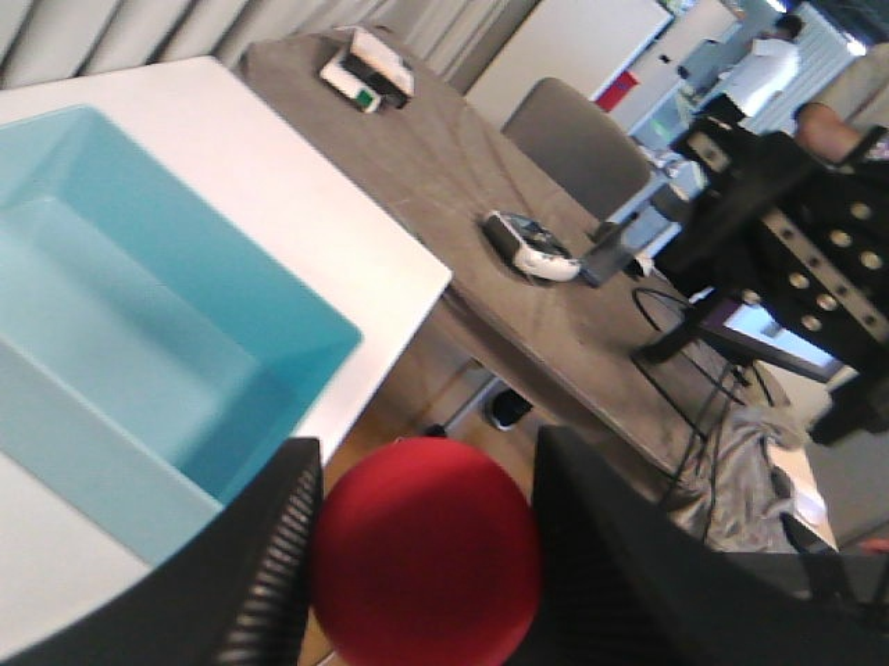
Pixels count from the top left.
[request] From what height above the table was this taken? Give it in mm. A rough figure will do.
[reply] About 472 millimeters
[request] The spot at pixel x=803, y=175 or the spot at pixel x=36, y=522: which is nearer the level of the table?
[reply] The spot at pixel x=36, y=522
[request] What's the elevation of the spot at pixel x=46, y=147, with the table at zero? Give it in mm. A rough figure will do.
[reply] About 68 millimeters
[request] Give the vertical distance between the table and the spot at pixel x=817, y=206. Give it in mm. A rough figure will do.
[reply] About 457 millimeters
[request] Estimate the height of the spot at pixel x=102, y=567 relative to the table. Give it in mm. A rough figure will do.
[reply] About 0 millimeters
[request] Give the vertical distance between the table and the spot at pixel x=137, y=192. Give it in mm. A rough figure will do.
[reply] About 65 millimeters
